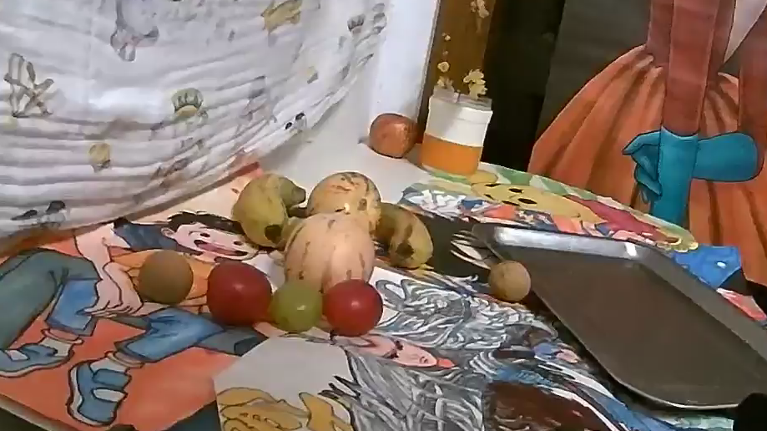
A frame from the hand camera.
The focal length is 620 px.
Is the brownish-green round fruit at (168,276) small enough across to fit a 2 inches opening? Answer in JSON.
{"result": true}
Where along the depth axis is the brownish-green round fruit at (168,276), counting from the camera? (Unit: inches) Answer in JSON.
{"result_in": 11.8}
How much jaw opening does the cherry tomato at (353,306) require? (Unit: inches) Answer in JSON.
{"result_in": 1.2}
